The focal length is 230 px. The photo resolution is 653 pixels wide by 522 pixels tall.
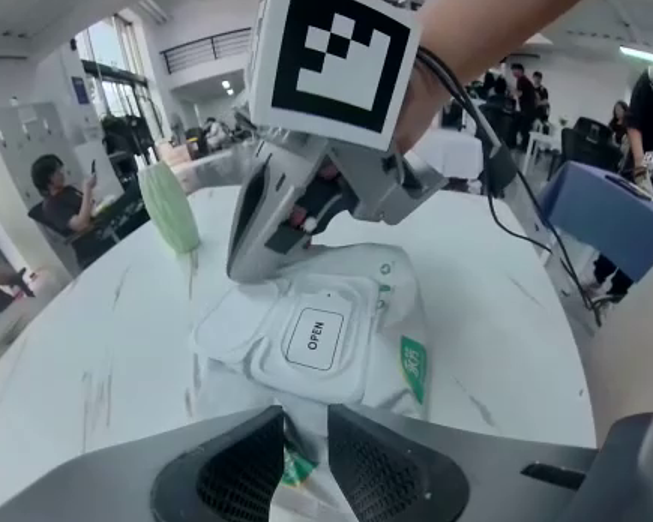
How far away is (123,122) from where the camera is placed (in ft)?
8.071

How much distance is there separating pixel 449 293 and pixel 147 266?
38.0 cm

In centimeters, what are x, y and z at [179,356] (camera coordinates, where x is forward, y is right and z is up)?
(15.3, -12.2, -7.7)

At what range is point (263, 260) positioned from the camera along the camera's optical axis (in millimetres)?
154

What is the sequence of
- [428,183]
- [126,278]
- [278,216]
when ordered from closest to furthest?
1. [278,216]
2. [428,183]
3. [126,278]

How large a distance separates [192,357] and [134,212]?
5.606 feet

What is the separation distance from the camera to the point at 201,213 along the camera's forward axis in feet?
1.346

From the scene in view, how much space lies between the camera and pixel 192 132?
5302 mm

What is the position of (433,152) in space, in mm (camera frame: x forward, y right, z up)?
(1765, 883, 912)

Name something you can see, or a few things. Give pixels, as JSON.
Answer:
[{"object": "lid", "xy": [315, 338]}]

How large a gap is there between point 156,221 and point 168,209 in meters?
0.025

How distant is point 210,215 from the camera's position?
398mm

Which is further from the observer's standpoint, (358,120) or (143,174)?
(143,174)

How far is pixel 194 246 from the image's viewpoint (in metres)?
0.297

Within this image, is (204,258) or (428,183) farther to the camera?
(204,258)

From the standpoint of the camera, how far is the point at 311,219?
0.142m

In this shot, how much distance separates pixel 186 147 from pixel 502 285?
6550 millimetres

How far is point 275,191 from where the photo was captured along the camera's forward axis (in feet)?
0.423
